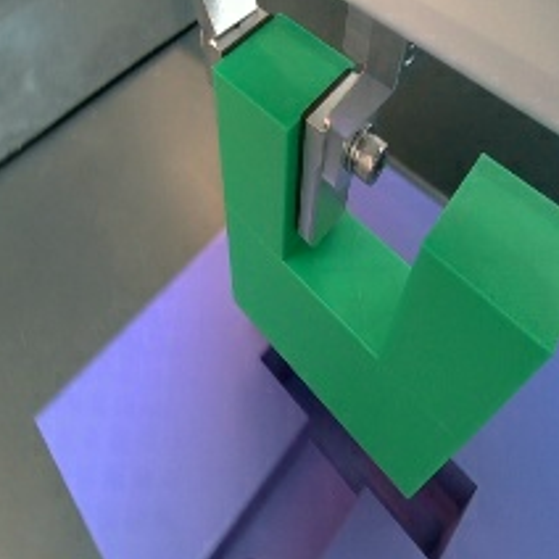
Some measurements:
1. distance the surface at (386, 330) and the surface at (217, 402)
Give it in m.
About 0.098 meters.
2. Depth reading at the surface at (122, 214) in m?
About 0.331 meters.
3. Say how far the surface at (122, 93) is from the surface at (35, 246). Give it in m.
About 0.151 meters.
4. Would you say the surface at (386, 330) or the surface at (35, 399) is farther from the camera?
The surface at (35, 399).
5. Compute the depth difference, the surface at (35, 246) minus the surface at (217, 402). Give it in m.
About 0.114 meters.
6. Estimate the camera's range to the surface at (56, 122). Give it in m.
About 0.381 meters.
